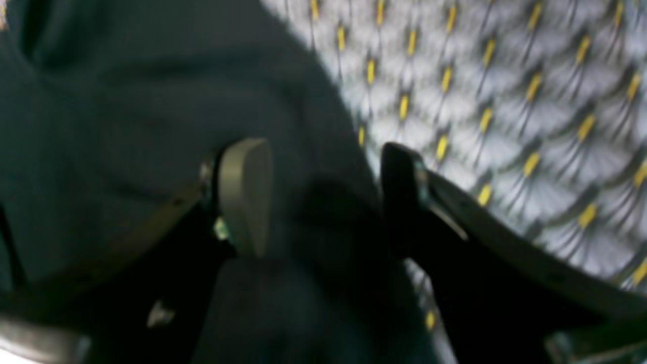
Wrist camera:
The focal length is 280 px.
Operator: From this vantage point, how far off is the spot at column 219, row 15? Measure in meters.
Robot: 0.180 m.
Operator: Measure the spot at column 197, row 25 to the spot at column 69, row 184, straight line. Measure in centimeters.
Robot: 12.6 cm.
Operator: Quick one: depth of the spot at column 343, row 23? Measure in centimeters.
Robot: 16.7 cm.
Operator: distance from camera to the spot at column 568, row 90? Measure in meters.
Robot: 0.139 m.
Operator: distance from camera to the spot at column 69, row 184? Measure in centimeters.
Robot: 16.3 cm.
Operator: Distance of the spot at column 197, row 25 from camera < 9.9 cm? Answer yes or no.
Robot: No.
